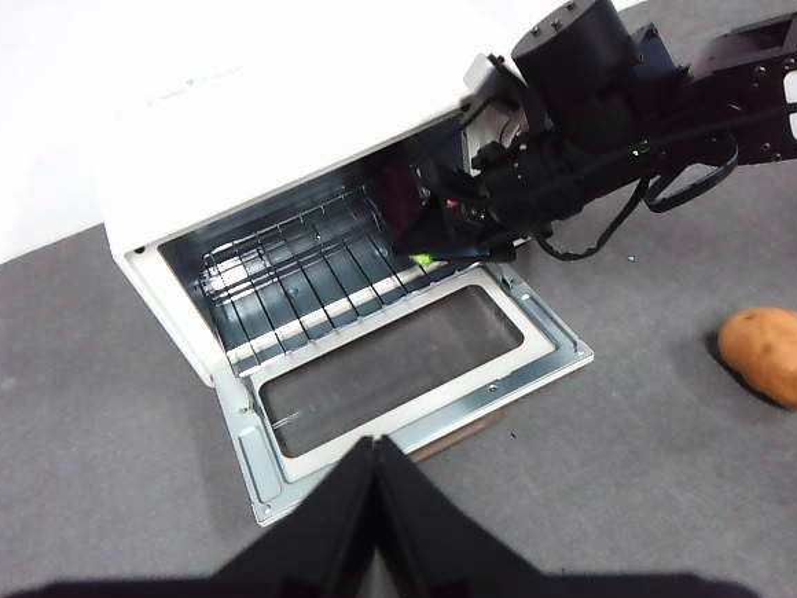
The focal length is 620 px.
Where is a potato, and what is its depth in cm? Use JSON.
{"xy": [759, 337], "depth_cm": 46.8}
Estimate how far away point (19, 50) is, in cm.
65.5
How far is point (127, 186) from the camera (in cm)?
48.2
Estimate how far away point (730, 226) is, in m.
0.605
